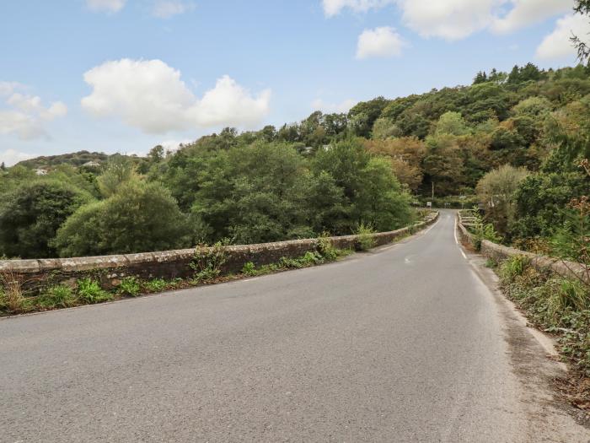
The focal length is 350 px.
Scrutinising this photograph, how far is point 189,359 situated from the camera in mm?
3623

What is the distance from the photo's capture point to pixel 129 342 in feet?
13.5

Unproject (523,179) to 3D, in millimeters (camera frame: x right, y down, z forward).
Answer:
(15920, -2932, 24188)

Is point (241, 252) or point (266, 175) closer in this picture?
point (241, 252)

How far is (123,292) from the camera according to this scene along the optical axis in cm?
697

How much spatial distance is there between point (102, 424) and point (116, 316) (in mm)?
3193

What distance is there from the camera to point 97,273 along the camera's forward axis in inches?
268

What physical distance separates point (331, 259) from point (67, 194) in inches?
1339

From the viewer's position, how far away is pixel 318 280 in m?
9.25

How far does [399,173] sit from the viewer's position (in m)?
77.3

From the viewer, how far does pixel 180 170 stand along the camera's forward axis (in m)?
44.5

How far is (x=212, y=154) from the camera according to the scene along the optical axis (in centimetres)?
5019

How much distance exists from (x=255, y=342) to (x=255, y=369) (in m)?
0.79

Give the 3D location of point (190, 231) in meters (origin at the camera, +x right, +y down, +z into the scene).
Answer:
(-10.09, 0.97, 33.44)

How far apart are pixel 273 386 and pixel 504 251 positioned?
467 inches

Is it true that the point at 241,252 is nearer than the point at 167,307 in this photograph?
No

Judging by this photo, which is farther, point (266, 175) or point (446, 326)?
point (266, 175)

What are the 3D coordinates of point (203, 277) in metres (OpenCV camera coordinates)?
(-2.27, 1.38, 8.64)

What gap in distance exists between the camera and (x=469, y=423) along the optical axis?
2662 millimetres

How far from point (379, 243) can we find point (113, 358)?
22.2 meters

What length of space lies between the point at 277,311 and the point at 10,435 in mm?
3861

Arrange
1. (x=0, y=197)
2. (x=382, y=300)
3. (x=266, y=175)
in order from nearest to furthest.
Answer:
(x=382, y=300)
(x=266, y=175)
(x=0, y=197)

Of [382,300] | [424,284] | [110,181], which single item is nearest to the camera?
[382,300]
